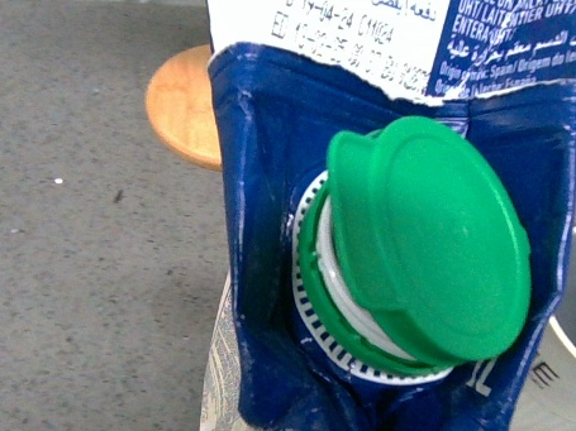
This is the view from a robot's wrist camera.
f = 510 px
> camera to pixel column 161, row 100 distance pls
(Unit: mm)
Maybe 368 mm.
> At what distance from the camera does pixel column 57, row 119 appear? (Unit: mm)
Depth: 360 mm.
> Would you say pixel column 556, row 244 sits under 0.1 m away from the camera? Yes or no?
Yes.
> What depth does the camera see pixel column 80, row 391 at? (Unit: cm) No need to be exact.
Estimated at 25 cm.
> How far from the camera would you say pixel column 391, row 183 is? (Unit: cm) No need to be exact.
Around 6 cm.
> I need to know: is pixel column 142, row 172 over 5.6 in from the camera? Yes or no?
Yes.
